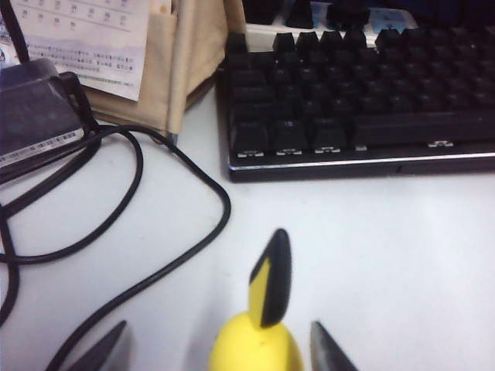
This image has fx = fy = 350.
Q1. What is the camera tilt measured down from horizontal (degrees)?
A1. 44

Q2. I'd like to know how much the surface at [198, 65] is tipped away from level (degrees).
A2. 87

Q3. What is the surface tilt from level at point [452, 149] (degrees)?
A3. 29

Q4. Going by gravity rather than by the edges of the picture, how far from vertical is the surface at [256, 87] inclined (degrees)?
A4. 86

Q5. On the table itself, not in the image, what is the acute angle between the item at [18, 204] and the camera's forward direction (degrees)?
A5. 26

